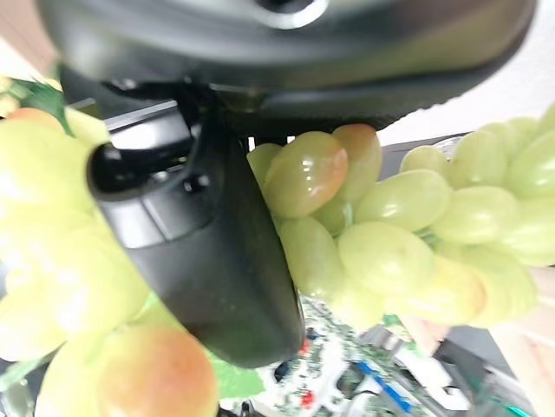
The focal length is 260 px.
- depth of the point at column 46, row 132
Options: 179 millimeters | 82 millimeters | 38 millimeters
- 82 millimeters
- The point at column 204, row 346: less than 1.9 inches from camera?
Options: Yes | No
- No
